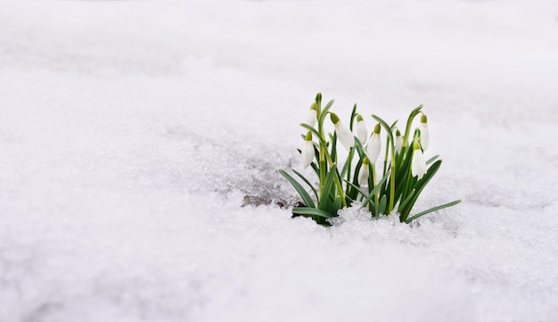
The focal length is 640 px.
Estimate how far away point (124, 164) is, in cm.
46.9
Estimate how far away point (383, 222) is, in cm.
44.6
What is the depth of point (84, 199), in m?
0.41
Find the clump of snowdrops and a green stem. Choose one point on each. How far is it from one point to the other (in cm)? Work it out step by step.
Clump of snowdrops: at (363, 166), depth ≈ 43.5 cm
Green stem: at (391, 185), depth ≈ 44.0 cm
Difference in the image plane ≈ 2.4 cm
Depth difference = 44.0 − 43.5 = 0.5 cm
Total distance = √(difference in the image plane² + depth difference²) = √(2.4² + 0.5²) = 2.5 cm
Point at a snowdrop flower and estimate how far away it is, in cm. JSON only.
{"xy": [374, 144], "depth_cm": 40.3}
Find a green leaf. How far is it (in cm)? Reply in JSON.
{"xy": [420, 188], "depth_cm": 44.5}
